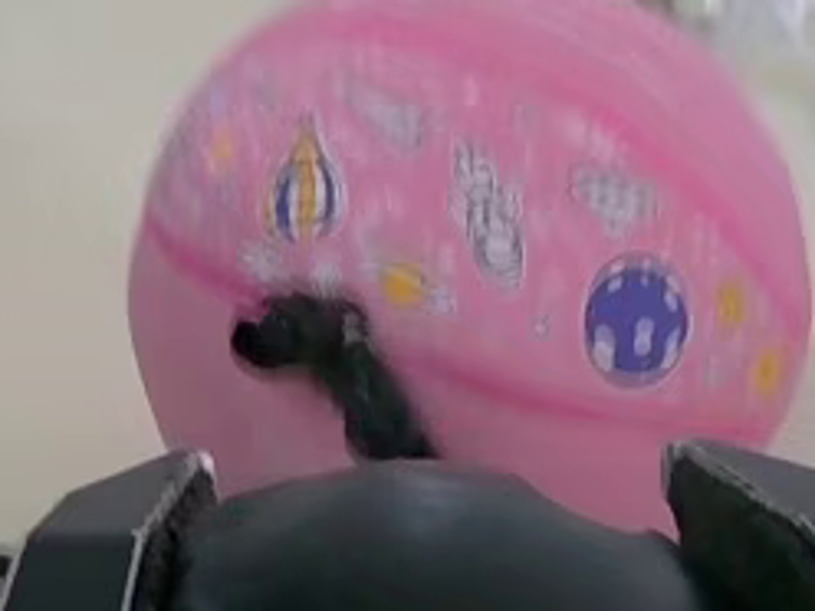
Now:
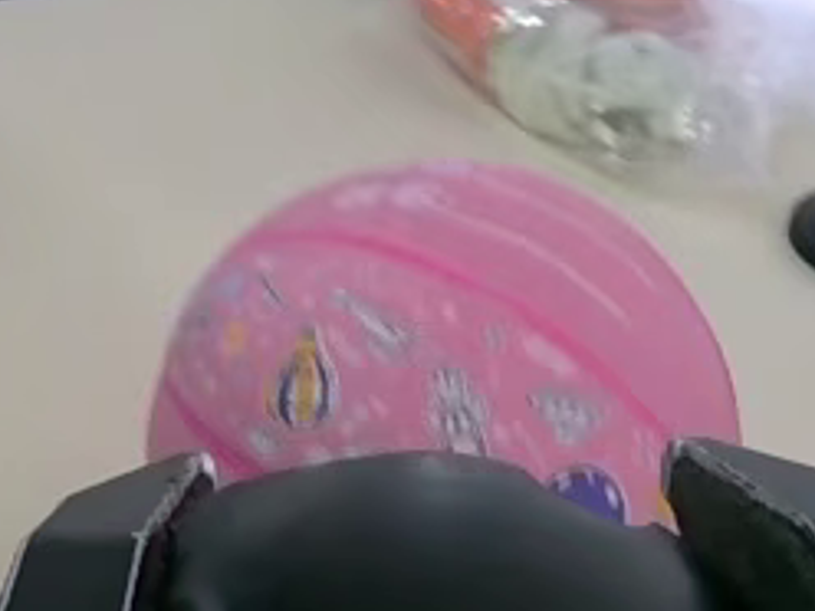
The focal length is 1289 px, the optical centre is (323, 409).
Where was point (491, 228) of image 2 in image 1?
[512, 12]
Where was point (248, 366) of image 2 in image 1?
[238, 182]
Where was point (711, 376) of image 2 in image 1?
[773, 179]
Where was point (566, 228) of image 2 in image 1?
[599, 13]
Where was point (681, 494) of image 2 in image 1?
on the gripper
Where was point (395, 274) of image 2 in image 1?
[404, 64]
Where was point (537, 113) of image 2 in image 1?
hidden
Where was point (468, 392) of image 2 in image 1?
[493, 189]
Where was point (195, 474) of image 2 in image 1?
on the gripper
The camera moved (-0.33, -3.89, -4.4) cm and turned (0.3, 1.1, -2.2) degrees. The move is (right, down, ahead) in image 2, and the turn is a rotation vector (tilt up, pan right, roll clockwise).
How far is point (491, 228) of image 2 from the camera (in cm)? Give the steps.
In image 1: (512, 12)
Lens distortion: small
Corrected for the turn = (512, 12) rotated by (-0.3, -1.1, 2.2) degrees = (501, 27)
Parallax in y = 27 - 228 = -201 px
Pixels from centre = 27 - 409 = -382 px
Depth = (focal length * move down - pixels from centre * move ahead) / parallax = (1289 * (-3.89) - (-382) * (-4.4)) / (-201) = (-5014.21 - 1680.8) / (-201) = -6695.01 / (-201) = 33.3 cm
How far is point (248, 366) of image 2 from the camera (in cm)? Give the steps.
In image 1: (238, 182)
Lens distortion: small
Corrected for the turn = (238, 182) rotated by (-0.3, -1.1, 2.2) degrees = (222, 185)
Parallax in y = 185 - 366 = -181 px
Pixels from centre = 185 - 409 = -224 px
Depth = (focal length * move down - pixels from centre * move ahead) / parallax = (1289 * (-3.89) - (-224) * (-4.4)) / (-181) = (-5014.21 - 985.6) / (-181) = -5999.81 / (-181) = 33.1 cm
